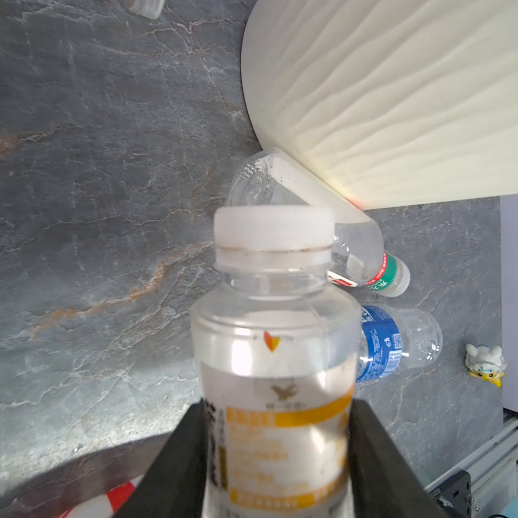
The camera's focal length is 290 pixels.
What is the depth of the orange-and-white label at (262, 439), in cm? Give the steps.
Physical size ≈ 3.9 cm
Edges: (209, 441), (347, 437)
Size in pixels = sqrt((347 - 209)^2 + (441 - 437)^2) = 138 px
Depth = focal length * physical size / size in pixels = 290 * 3.9 / 138 = 8.2 cm
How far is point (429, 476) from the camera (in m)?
0.393
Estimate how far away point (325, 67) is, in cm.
17.5
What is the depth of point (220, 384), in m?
0.078
